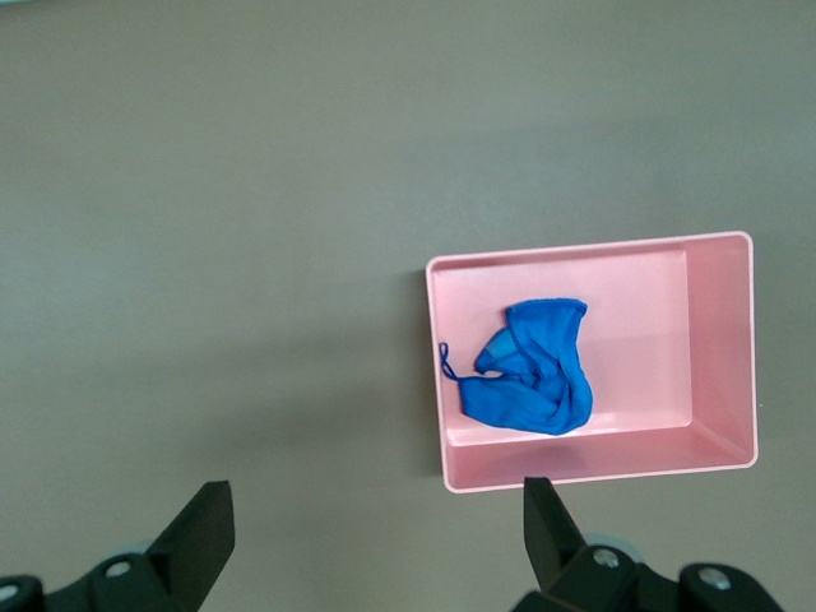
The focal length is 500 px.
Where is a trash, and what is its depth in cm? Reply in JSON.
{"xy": [534, 370], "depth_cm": 57.8}
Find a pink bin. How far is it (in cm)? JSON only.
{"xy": [587, 467], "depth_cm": 52.8}
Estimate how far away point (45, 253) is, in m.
0.58
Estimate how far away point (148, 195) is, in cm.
57.7
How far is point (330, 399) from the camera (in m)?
0.60
